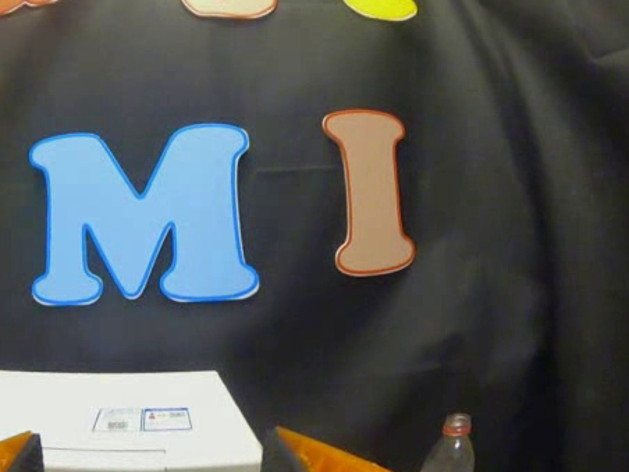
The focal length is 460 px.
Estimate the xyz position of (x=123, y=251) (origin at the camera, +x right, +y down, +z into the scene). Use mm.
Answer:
(-273, 24, 613)

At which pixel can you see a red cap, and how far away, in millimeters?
(457, 428), 401 millimeters

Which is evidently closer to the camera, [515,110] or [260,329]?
[260,329]

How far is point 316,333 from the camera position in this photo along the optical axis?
2.226 ft

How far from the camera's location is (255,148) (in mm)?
685

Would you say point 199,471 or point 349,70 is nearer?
point 199,471

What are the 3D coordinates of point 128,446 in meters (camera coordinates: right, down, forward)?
(-0.124, 0.178, 0.279)

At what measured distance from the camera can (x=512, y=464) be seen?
0.696 m

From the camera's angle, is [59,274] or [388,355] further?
[388,355]

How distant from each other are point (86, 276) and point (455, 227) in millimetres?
590

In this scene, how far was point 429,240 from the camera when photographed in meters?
0.739

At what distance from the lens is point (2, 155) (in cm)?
57.9

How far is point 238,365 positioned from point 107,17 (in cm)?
70.6

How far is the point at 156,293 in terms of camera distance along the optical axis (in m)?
0.622

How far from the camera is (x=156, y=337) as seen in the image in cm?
61.5

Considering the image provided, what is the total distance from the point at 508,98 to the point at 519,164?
149 millimetres

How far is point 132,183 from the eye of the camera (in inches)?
24.82

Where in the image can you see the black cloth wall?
(576,227)

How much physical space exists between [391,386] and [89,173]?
1.990 ft
